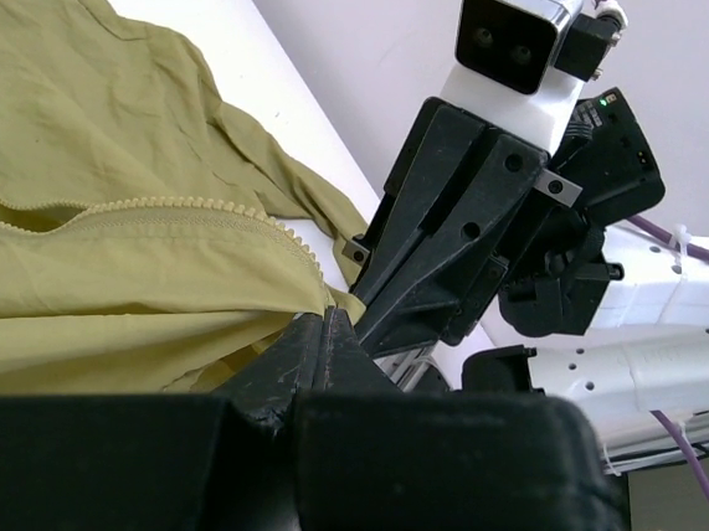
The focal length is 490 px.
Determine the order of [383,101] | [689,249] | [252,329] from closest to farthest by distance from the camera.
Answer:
[252,329], [689,249], [383,101]

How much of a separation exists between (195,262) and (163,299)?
0.02 m

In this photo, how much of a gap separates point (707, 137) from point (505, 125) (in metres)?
0.49

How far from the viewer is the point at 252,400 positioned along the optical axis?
7.7 cm

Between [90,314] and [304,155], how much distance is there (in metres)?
0.51

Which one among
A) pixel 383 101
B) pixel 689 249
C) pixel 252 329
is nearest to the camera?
pixel 252 329

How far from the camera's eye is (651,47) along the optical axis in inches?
22.16

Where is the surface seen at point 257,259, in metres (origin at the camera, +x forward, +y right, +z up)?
(0.151, -0.030, 0.002)

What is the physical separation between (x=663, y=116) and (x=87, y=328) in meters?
0.65

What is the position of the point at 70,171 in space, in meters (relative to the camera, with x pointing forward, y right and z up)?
(0.349, -0.208, 0.069)

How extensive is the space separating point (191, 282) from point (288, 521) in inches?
3.95

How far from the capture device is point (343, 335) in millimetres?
115

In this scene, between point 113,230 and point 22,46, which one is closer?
point 113,230

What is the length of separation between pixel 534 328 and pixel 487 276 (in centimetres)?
11.2

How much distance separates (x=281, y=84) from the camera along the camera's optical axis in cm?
68.7

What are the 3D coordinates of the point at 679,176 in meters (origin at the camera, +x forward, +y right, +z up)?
(0.586, 0.390, 0.107)

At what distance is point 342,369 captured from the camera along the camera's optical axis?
93mm

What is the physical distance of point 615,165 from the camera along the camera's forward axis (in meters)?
0.27

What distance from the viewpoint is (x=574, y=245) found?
11.31 inches

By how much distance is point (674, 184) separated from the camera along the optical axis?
0.59 meters

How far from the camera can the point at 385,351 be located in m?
0.21

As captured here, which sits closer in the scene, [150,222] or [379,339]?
[150,222]

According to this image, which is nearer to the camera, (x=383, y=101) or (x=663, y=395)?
(x=663, y=395)
